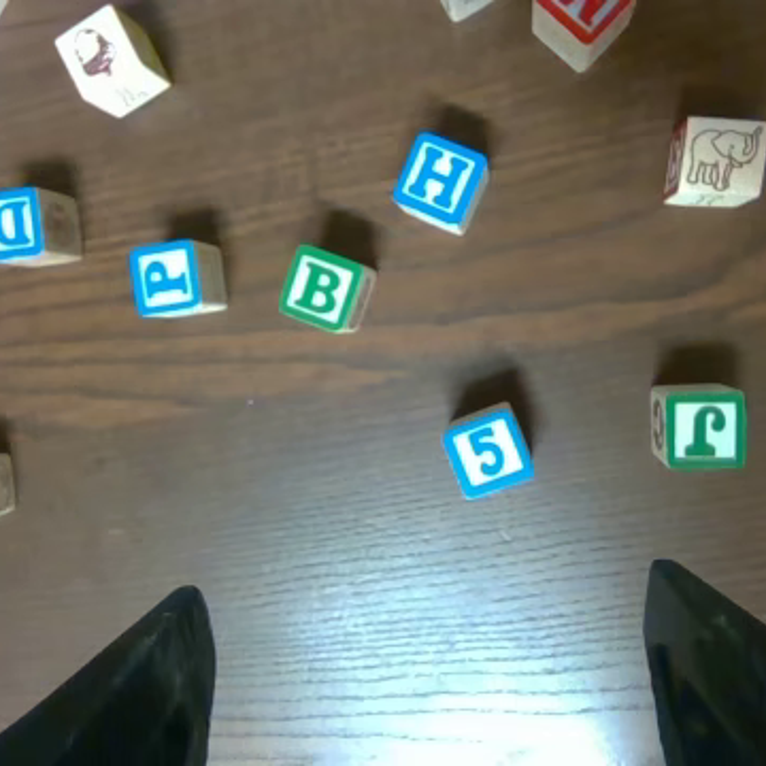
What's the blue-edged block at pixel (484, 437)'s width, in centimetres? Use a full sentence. From the image, the width of the blue-edged block at pixel (484, 437) is estimated at 3.0 centimetres.
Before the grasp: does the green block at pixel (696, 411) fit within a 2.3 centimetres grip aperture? No
